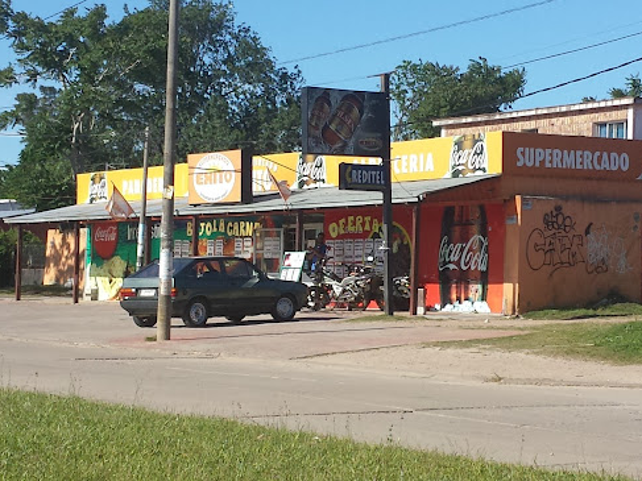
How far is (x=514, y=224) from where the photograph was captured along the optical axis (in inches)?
1065

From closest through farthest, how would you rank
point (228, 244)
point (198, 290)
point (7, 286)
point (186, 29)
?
point (198, 290) < point (228, 244) < point (7, 286) < point (186, 29)

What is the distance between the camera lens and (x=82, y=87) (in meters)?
60.4

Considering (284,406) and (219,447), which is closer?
(219,447)

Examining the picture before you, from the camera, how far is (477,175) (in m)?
28.1

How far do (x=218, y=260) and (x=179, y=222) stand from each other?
14.0 metres

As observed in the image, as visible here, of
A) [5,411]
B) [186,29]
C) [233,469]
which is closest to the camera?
[233,469]

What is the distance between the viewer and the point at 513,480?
24.1 ft

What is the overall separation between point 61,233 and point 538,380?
38.5 meters

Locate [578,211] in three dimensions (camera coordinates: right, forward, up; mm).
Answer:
(6497, 27808, 733)

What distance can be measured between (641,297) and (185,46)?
50277mm

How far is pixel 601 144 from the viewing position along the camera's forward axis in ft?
94.0

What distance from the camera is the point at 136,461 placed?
25.2 ft

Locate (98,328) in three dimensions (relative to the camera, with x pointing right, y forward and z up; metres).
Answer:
(-5.14, 25.69, -2.04)

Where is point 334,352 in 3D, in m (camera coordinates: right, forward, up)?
(0.23, 18.98, -1.92)

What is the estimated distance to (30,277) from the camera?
55838 mm

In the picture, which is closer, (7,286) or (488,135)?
(488,135)

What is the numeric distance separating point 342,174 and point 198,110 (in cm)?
5085

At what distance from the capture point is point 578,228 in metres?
27.8

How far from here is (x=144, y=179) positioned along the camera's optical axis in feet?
120

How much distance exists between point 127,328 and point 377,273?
753 centimetres

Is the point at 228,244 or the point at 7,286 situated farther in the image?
the point at 7,286

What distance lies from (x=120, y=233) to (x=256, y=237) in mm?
8233
